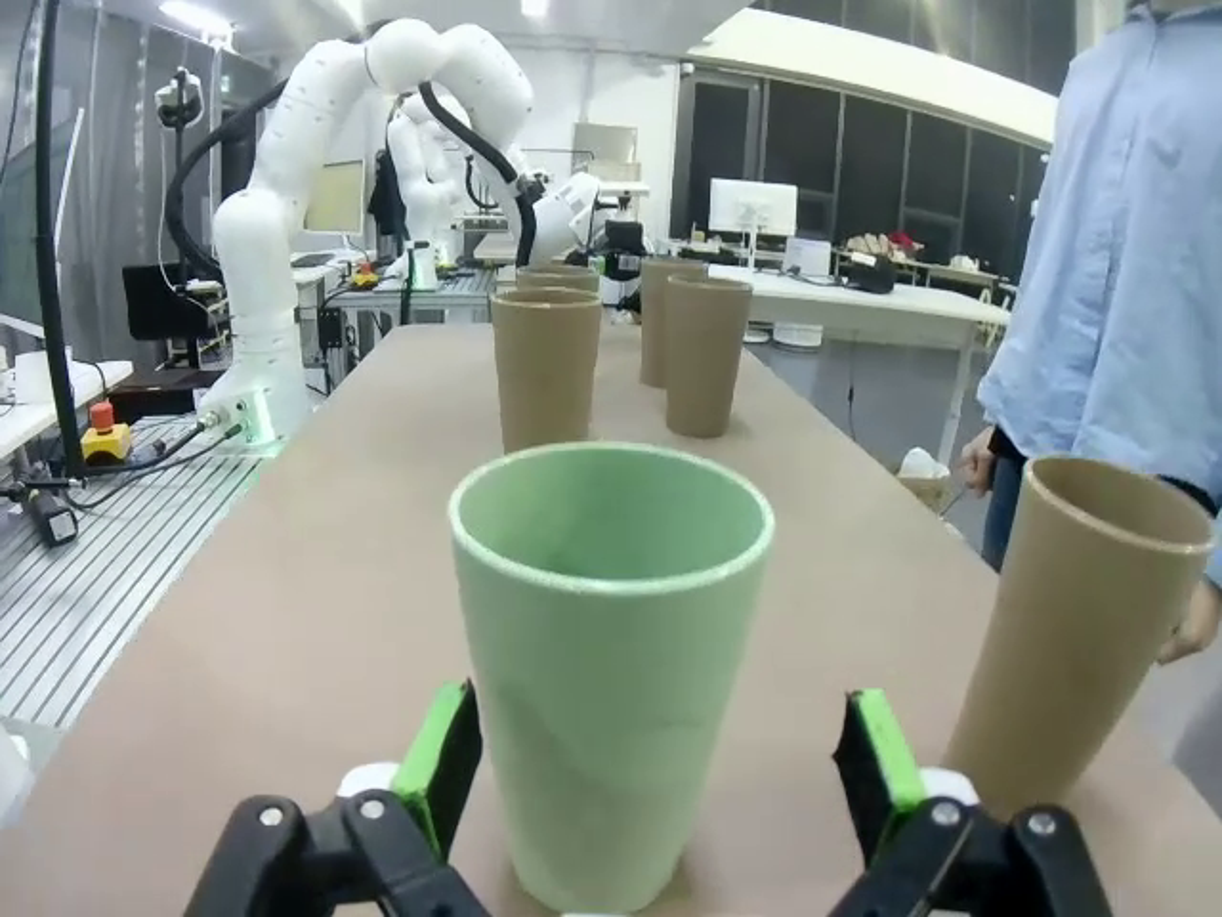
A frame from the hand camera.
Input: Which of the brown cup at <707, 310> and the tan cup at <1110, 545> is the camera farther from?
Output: the brown cup
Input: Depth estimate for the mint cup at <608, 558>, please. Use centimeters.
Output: Roughly 23.3 centimeters from the viewpoint.
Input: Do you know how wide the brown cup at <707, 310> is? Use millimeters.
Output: I'd say 76 millimeters.
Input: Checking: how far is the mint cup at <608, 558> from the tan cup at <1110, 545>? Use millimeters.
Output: Best guess: 172 millimeters.
